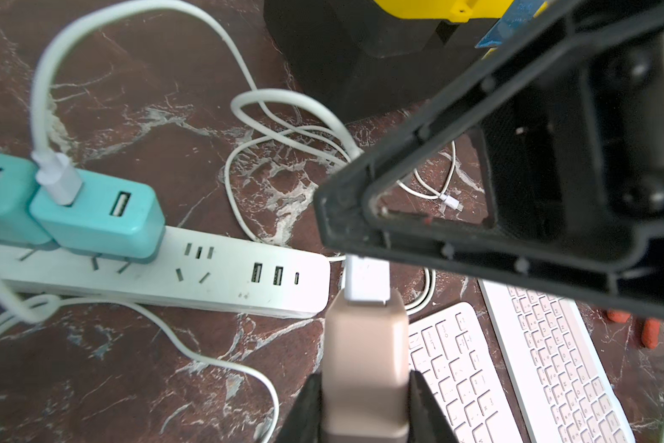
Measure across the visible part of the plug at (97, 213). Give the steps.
Real size ≈ 4.0 cm
Opposite edges: (89, 253), (106, 175)
Size in the image = √((106 − 89)² + (253 − 175)²) = 80 px
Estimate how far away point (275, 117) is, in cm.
27.0
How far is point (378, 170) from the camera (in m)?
0.069
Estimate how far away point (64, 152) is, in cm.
19.0
